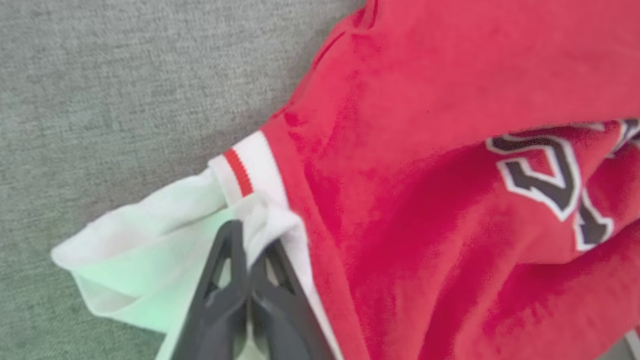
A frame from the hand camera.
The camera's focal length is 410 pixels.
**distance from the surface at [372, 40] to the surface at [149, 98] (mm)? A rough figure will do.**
Around 78 millimetres.

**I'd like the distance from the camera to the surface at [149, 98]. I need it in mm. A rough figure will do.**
Somewhere near 126 millimetres.

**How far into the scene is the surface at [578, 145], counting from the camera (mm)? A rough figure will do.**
165 millimetres, roughly.

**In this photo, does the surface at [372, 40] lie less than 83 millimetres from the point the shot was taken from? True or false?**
false

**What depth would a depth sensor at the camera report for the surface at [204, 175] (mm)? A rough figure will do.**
The depth is 116 millimetres.

